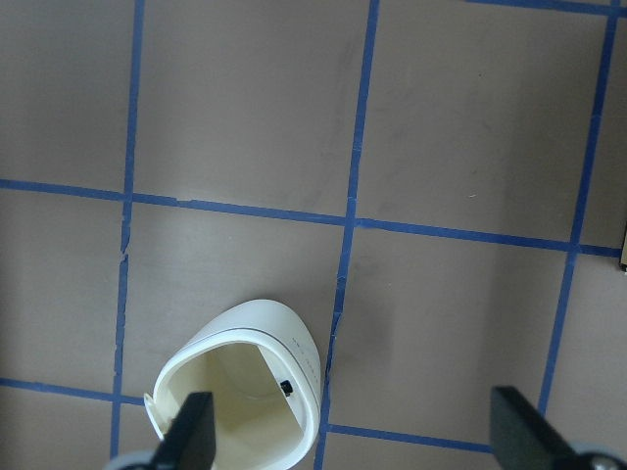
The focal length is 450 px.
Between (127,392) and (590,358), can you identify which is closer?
(590,358)

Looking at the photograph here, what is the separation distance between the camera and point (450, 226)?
1.560 ft

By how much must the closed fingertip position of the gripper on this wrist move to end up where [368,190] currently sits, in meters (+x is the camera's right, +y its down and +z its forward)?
(0.041, -0.104, 0.316)

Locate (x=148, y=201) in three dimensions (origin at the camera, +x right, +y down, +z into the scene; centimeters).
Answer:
(-18.5, -3.3, 49.1)

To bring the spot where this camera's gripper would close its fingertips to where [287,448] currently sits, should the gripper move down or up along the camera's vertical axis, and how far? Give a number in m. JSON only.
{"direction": "down", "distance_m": 0.126}

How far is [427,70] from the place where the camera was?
1.494 feet

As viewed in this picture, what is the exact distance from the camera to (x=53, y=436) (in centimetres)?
53.9

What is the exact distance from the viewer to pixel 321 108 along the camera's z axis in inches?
18.37

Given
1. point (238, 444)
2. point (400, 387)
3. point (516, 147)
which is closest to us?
point (238, 444)

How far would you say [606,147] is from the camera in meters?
0.46

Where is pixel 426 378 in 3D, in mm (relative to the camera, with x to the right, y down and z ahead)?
(118, 162, 500)

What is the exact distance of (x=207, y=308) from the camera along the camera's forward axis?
50.5cm

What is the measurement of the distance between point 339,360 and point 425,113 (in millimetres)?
281

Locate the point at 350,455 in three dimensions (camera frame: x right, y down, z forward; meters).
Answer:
(0.035, 0.256, 0.518)

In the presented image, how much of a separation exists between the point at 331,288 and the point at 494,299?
17.4 centimetres

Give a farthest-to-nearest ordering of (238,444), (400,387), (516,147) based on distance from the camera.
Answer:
1. (400,387)
2. (516,147)
3. (238,444)

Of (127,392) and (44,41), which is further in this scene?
(127,392)

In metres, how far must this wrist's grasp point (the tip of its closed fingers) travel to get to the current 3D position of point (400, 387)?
0.37

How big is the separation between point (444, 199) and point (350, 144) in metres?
0.11

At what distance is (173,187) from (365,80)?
0.23 metres

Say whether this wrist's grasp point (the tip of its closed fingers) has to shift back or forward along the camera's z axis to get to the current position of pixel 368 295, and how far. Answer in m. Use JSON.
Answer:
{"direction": "forward", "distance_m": 0.332}

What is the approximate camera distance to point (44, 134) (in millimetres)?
487

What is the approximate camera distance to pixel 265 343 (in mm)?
362

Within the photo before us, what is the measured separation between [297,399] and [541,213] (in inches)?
12.13

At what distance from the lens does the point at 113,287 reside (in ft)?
1.67

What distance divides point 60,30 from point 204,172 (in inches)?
8.20

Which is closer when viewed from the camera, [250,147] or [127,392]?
[250,147]
